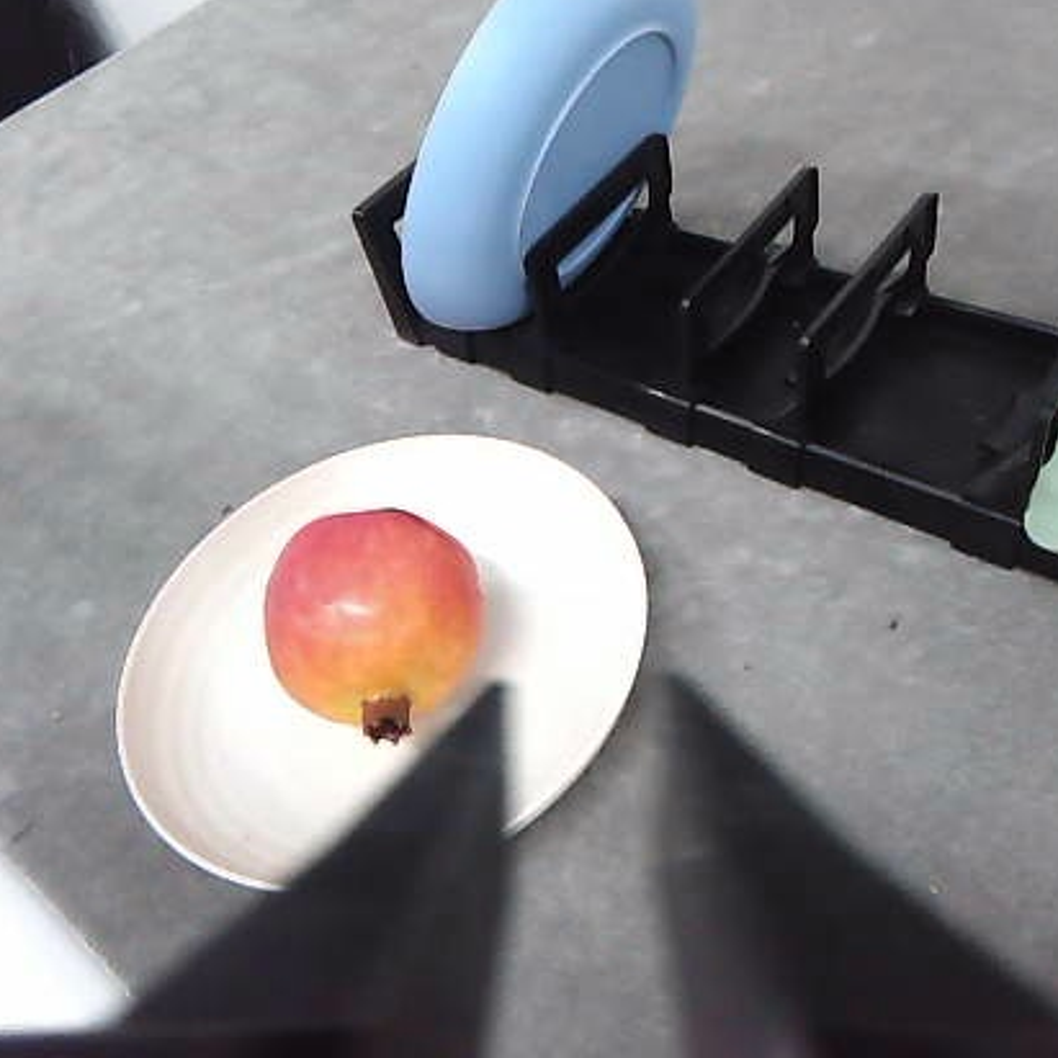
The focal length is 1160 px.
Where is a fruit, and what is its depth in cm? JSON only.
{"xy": [371, 593], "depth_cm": 39.0}
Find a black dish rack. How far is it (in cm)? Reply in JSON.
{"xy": [909, 402], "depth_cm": 49.0}
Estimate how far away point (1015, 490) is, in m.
0.42
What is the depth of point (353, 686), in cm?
39.0
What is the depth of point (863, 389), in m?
0.50
